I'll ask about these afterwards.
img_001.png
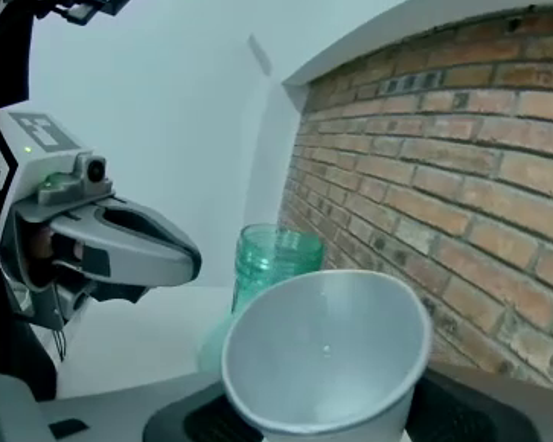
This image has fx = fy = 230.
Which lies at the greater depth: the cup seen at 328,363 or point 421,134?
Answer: Point 421,134, by depth.
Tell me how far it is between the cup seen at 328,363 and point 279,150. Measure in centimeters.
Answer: Approximately 131 centimetres.
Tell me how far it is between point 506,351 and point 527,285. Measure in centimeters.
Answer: Straight line: 11 centimetres.
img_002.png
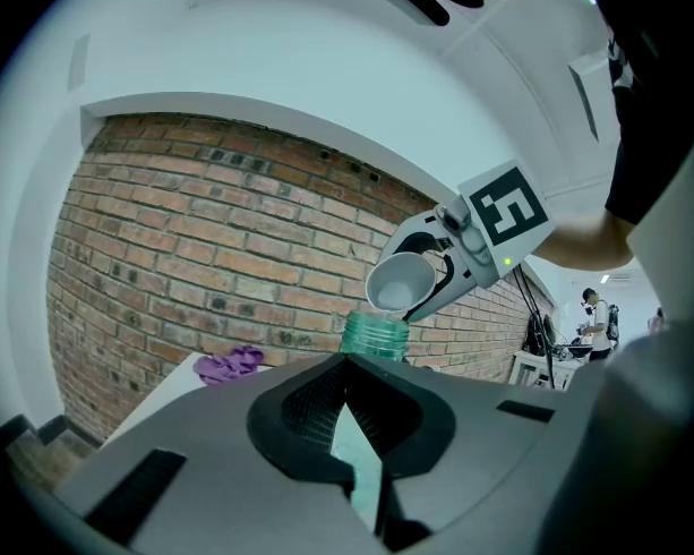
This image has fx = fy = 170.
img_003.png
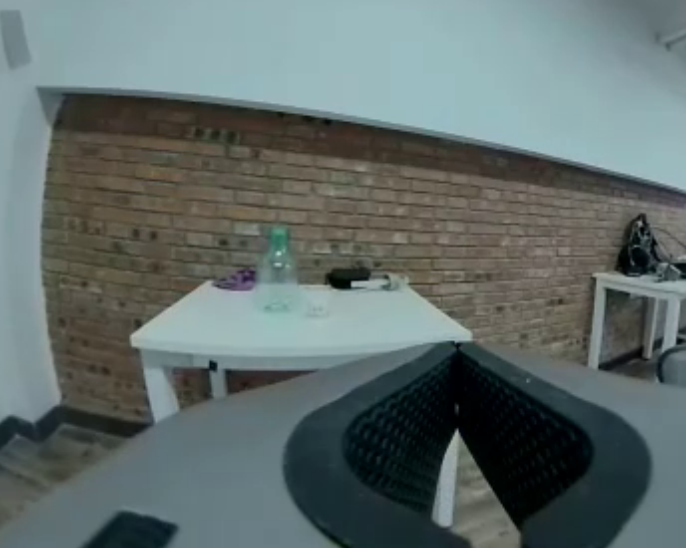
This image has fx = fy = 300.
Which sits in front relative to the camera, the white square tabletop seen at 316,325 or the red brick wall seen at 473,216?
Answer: Closer: the white square tabletop
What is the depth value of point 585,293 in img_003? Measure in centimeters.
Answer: The depth is 134 centimetres.
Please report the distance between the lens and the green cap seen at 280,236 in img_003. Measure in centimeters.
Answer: 81 centimetres.
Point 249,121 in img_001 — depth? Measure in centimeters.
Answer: Somewhere near 130 centimetres.
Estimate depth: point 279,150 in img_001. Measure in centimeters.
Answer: About 131 centimetres from the camera.
